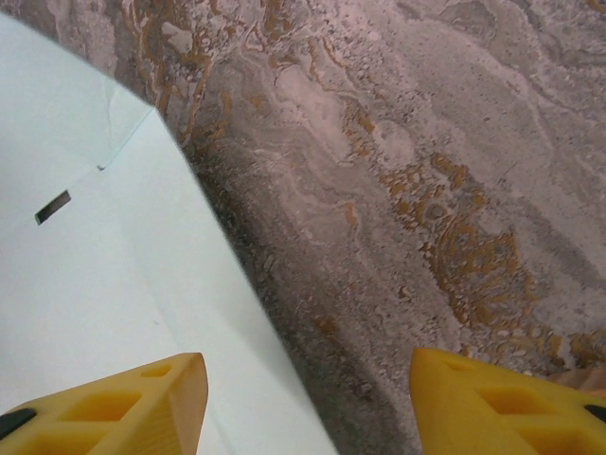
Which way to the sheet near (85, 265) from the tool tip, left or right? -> Left.
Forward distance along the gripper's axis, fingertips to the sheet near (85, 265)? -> 6.0 centimeters.
